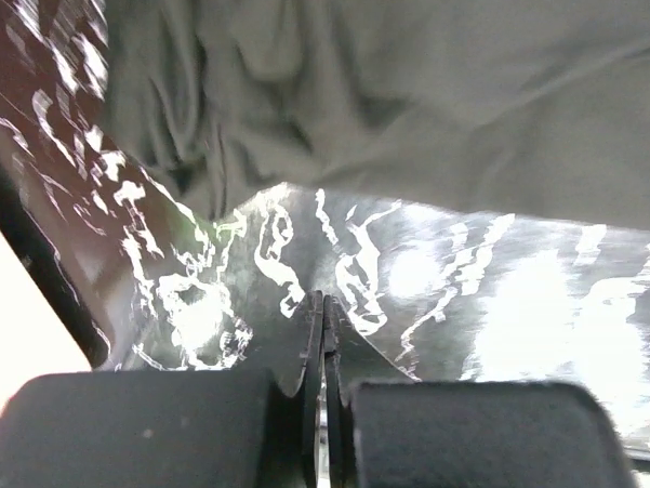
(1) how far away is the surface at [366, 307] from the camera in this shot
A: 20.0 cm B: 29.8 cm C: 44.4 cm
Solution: B: 29.8 cm
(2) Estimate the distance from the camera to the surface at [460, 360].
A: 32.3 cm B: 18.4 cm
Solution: A: 32.3 cm
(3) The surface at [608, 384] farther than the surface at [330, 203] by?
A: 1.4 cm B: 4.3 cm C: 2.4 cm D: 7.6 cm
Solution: D: 7.6 cm
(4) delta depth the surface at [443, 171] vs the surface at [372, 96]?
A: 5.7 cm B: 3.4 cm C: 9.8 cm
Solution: A: 5.7 cm
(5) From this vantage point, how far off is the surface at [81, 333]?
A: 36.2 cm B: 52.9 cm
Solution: A: 36.2 cm
